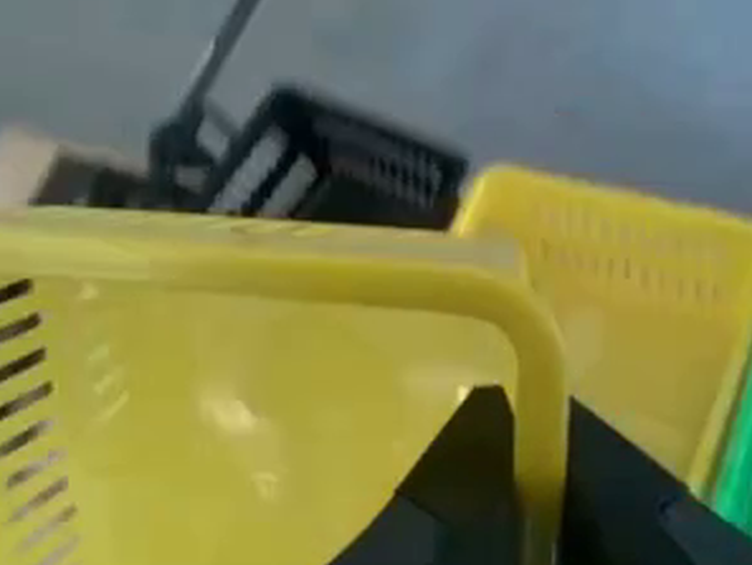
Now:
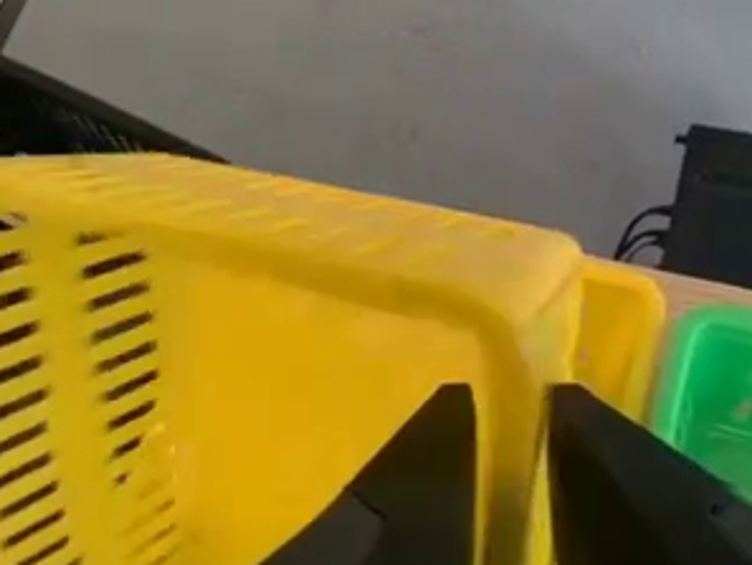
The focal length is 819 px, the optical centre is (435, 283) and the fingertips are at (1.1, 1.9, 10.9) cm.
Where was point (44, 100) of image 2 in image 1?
[333, 122]
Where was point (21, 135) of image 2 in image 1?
[311, 153]
